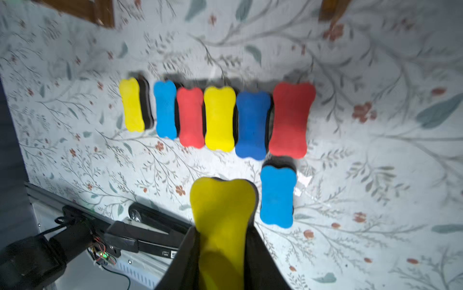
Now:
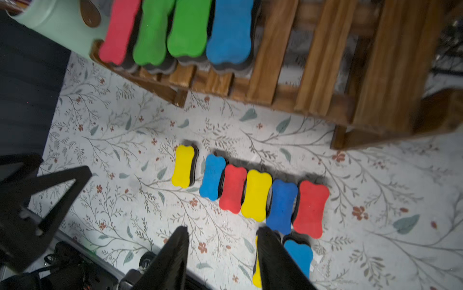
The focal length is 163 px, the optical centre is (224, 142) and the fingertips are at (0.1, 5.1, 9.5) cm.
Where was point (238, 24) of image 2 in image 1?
out of view
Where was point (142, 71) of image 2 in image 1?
out of view
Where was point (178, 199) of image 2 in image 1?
[143, 146]
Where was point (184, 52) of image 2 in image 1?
out of view
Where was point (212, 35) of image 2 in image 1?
out of view
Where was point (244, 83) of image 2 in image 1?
out of view
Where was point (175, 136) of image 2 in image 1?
[119, 72]
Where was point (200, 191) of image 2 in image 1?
[157, 132]
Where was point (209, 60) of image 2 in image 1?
out of view
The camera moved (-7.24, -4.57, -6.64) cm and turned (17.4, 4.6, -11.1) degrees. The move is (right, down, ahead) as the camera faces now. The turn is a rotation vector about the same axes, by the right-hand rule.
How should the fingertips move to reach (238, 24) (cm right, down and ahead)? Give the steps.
Match in image 1: out of view, so can't triangulate
Depth by eye ≈ 13.1 cm
Right of the camera ≈ 1.2 cm
Down from the camera ≈ -8.8 cm
From the fingertips = (right, down, depth) − fingertips = (1.2, -8.8, 13.1) − (0.1, 5.1, 9.5) = (1.1, -13.9, 3.6) cm
Between the fingers? no
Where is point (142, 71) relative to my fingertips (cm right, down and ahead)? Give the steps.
Match in image 1: out of view, so can't triangulate
Depth by eye ≈ 18.1 cm
Right of the camera ≈ -9.0 cm
Down from the camera ≈ -7.3 cm
From the fingertips = (right, down, depth) − fingertips = (-9.0, -7.3, 18.1) − (0.1, 5.1, 9.5) = (-9.1, -12.4, 8.6) cm
Between the fingers? no
